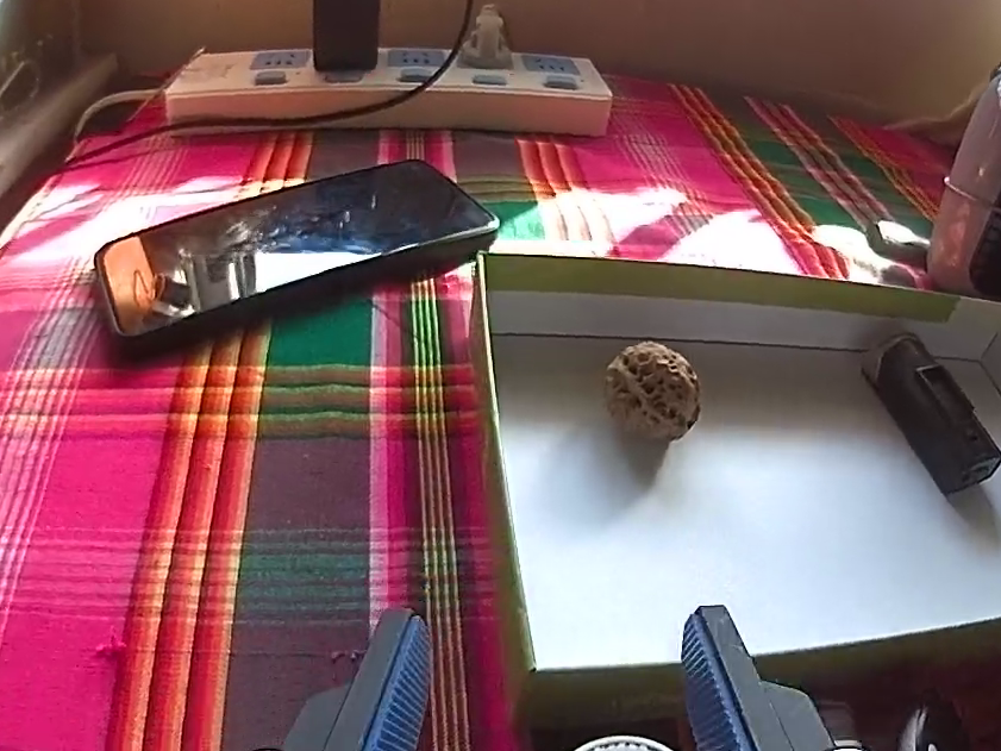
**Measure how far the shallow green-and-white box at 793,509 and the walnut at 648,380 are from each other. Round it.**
about 6 centimeters

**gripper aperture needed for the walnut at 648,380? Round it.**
about 3 centimeters

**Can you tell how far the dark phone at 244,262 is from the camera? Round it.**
about 26 centimeters

